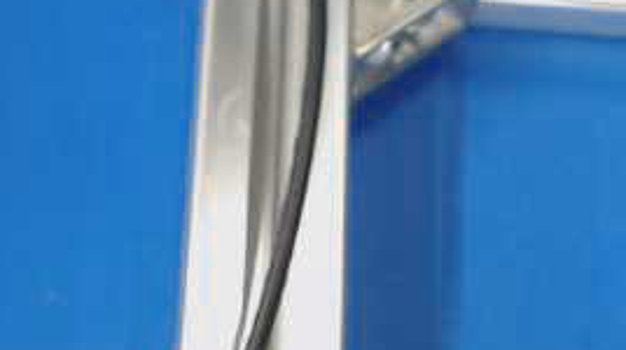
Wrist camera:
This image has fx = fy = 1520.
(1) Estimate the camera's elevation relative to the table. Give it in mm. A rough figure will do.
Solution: 260 mm.
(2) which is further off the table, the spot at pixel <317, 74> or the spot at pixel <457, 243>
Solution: The spot at pixel <317, 74>.
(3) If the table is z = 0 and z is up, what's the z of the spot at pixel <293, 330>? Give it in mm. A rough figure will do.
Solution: 25 mm.
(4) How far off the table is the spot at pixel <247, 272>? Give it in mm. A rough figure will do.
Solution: 27 mm.
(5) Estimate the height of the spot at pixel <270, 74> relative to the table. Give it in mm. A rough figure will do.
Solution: 28 mm.
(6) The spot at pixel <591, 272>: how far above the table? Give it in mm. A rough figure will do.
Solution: 0 mm.
